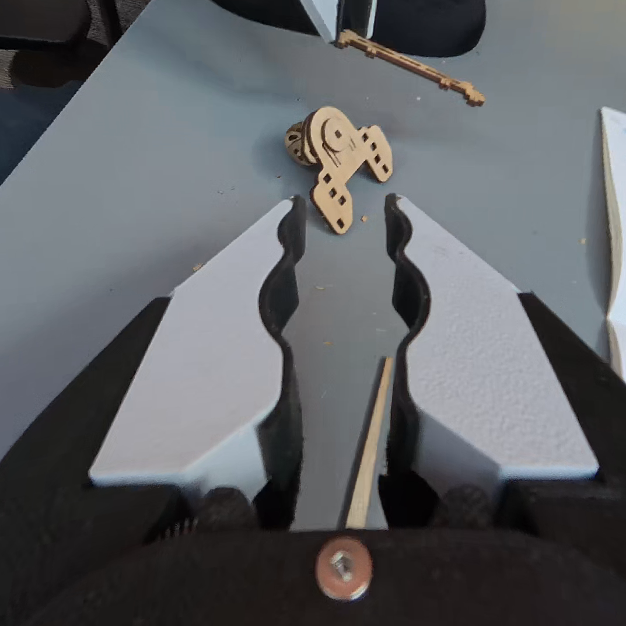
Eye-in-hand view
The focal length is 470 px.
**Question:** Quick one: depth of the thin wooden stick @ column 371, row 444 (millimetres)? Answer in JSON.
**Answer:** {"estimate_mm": 172}

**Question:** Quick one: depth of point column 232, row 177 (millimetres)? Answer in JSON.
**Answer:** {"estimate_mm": 212}

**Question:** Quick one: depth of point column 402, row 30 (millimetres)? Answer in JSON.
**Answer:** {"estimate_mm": 251}

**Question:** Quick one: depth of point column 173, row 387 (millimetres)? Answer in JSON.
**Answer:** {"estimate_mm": 80}

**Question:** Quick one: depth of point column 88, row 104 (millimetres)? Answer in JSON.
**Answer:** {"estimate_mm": 220}

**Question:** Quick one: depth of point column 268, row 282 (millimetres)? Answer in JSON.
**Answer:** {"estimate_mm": 99}

